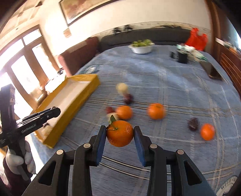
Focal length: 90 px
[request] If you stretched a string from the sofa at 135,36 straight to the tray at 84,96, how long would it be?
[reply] I get 1.449m.
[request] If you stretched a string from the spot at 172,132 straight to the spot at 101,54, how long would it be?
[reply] I get 0.719m.
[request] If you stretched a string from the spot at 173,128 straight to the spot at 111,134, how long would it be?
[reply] I get 0.145m.
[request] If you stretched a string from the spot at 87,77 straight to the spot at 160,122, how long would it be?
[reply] I get 0.342m.
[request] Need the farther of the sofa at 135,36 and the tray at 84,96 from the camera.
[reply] Farther: the sofa
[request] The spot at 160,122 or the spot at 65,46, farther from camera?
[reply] The spot at 65,46, I'd say.
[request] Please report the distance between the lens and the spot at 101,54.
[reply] 0.659m or so.
